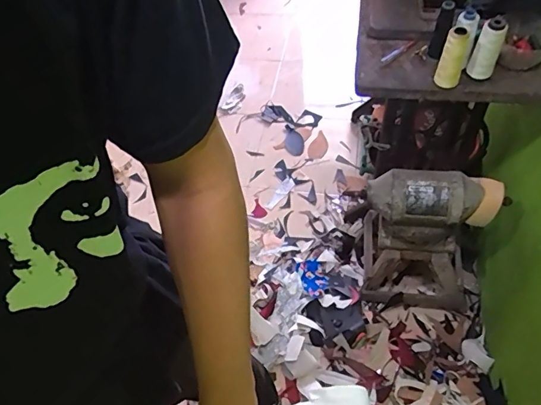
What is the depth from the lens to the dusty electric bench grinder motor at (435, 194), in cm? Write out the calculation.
Edge pixels: (366, 192), (504, 197)
True size across the view ≈ 32.3 cm
Size in pixels = √((504 − 366)² + (197 − 192)²) = 138 px
Focal length ≈ 450 px
Distance from the camera = focal length × true size ÷ size in pixels = 450 × 32.3 ÷ 138 = 105.3 cm
